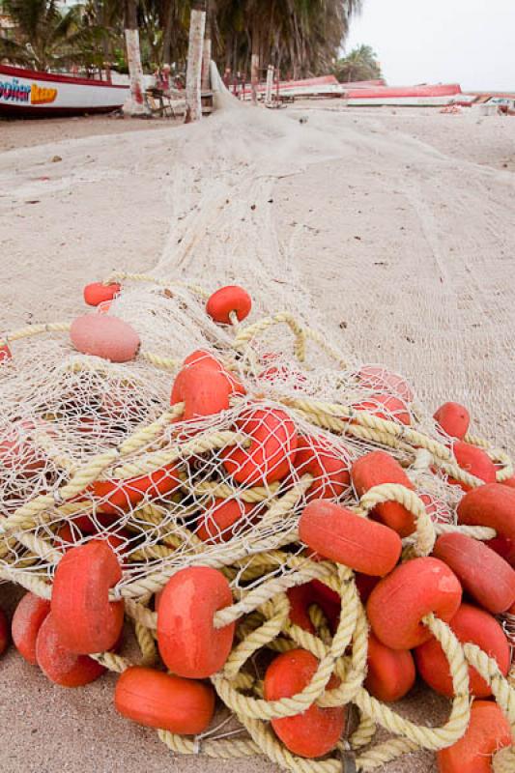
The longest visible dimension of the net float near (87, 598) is 12.6 centimetres.
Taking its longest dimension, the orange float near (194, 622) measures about 12.4 centimetres.
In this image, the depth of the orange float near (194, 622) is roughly 74.6 centimetres.
